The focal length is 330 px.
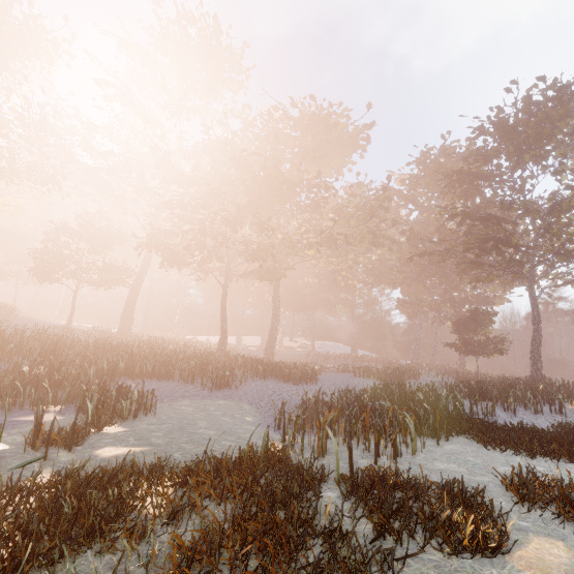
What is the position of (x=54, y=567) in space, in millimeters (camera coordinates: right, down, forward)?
(-2682, 3222, 3981)

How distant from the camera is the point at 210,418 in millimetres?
13928

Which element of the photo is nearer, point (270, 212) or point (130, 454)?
point (130, 454)

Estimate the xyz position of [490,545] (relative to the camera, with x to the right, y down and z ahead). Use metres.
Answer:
(2.76, 3.49, 4.61)

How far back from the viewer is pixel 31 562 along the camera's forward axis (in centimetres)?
388

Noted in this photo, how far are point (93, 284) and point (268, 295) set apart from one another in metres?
32.4

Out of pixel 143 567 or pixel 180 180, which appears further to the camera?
pixel 180 180

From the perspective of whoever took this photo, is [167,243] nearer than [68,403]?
No

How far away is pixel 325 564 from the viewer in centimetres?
422

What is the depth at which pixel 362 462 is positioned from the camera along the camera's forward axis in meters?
8.28

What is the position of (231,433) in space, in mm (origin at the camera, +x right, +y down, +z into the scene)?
(-1790, 4700, 10885)

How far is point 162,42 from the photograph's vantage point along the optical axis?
125ft

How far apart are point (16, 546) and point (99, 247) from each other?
38292mm

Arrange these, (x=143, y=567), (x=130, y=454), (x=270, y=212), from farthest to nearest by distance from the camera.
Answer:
(x=270, y=212)
(x=130, y=454)
(x=143, y=567)

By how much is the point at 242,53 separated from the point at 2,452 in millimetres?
47745

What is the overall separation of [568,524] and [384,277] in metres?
52.9

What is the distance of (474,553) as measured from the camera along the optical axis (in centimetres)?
448

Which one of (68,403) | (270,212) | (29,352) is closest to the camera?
(68,403)

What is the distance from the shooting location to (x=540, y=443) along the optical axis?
413 inches

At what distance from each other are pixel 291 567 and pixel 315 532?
2.49ft

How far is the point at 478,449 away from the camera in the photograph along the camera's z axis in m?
10.2

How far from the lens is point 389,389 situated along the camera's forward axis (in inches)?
803

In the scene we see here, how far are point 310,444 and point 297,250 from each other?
28.7 meters
